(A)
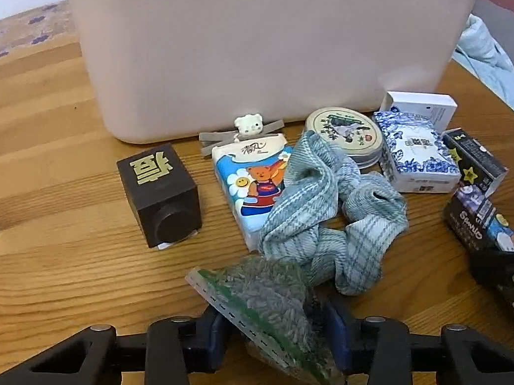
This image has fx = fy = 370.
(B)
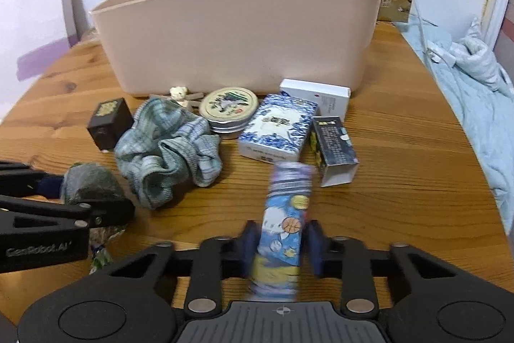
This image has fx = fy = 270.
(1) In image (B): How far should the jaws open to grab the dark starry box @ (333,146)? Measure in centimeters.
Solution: 2.6
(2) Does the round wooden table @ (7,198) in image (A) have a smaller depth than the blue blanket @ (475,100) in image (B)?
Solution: yes
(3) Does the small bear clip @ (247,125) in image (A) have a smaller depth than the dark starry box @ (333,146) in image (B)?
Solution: no
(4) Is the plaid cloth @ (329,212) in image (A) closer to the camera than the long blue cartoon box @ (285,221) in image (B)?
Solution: no
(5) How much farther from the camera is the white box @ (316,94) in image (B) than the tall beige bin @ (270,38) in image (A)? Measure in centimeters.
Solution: 3.0
